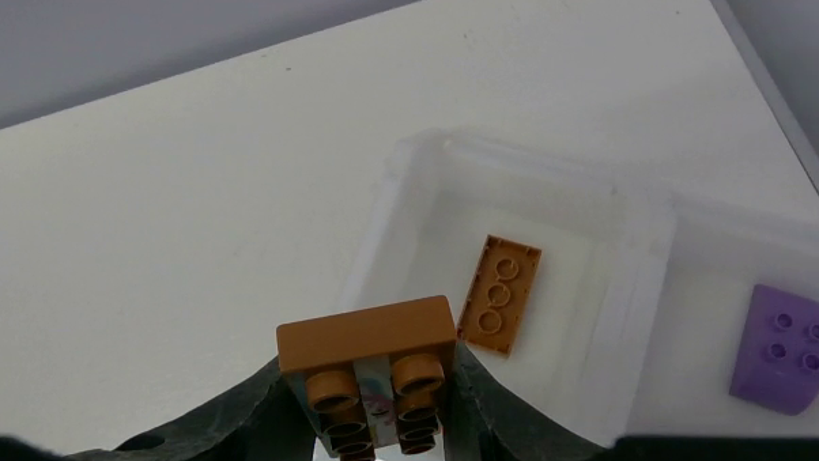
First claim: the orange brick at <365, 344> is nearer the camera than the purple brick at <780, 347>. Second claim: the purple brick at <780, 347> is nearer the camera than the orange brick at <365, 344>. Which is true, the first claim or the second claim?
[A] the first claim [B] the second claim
[A] the first claim
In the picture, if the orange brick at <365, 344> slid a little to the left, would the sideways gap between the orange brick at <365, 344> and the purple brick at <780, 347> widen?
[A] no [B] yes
[B] yes
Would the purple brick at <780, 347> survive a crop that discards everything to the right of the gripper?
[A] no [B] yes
[A] no
